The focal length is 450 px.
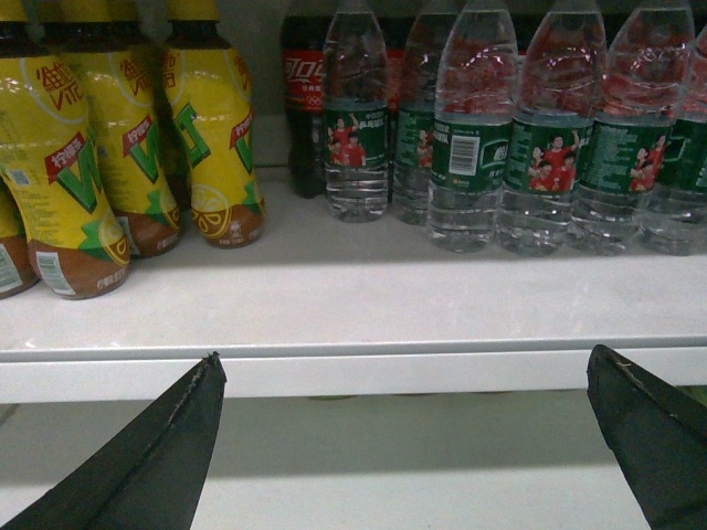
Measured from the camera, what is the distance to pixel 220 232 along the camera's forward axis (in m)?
0.40

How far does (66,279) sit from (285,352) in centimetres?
17.2

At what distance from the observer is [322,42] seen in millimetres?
422

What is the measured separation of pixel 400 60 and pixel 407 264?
19.1 cm

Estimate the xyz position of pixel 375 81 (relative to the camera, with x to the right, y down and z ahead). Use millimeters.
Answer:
(11, -179, 400)

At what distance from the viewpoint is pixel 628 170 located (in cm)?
35.4

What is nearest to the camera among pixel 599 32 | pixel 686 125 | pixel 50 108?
pixel 50 108

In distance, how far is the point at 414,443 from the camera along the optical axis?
538mm

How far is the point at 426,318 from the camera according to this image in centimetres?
32.4

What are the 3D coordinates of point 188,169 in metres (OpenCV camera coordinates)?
(-0.162, -0.102, 0.413)

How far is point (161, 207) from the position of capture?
385mm

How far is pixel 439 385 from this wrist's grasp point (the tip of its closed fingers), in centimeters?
21.3

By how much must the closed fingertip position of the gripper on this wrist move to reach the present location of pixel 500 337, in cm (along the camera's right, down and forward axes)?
(8.6, 1.8, 20.4)

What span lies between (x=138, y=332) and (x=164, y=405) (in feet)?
0.85

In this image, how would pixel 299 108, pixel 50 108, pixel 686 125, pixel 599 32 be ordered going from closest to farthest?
1. pixel 50 108
2. pixel 599 32
3. pixel 686 125
4. pixel 299 108

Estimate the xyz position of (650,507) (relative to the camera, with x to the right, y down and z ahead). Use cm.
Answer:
(5.5, 4.3, 8.4)

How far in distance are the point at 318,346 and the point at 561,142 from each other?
0.792 feet

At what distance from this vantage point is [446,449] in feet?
1.74

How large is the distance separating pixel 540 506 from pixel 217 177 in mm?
463

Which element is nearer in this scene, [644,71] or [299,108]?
[644,71]

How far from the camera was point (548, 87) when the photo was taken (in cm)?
32.7

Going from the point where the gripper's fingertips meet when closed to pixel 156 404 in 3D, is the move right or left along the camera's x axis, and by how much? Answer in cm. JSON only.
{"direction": "left", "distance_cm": 4.6}

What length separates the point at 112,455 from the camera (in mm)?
69

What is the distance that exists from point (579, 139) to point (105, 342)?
375 millimetres

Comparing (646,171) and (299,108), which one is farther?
(299,108)

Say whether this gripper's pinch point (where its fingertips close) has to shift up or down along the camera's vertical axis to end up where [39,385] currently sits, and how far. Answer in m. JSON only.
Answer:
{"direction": "down", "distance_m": 0.047}
